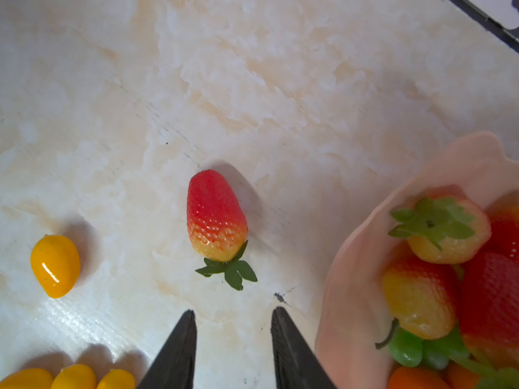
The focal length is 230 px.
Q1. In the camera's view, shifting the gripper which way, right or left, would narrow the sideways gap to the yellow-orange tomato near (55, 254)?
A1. left

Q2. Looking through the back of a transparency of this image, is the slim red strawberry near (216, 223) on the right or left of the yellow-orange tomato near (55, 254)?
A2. left

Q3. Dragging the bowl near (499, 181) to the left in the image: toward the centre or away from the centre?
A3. toward the centre

